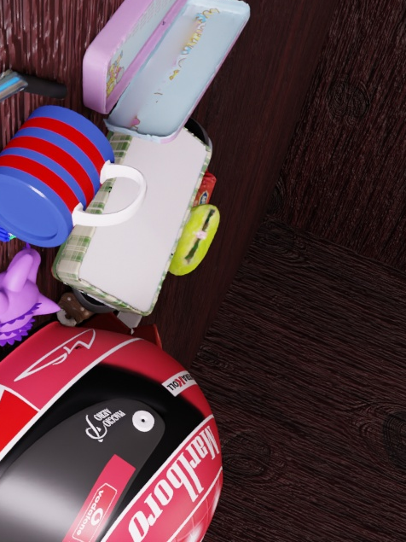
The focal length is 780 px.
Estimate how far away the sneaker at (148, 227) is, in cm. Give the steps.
Edges: (194, 120), (130, 311)
Physical size across the view ≈ 24.3 cm
Apparent size = √((194 − 130)² + (311 − 120)²) = 201 px
Depth = focal length × physical size ÷ apparent size = 780 × 24.3 ÷ 201 = 94.3 cm
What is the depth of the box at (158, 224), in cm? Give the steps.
Edges: (196, 124), (125, 311)
Physical size across the view ≈ 20.7 cm
Apparent size = √((196 − 125)² + (311 − 124)²) = 200 px
Depth = focal length × physical size ÷ apparent size = 780 × 20.7 ÷ 200 = 80.7 cm
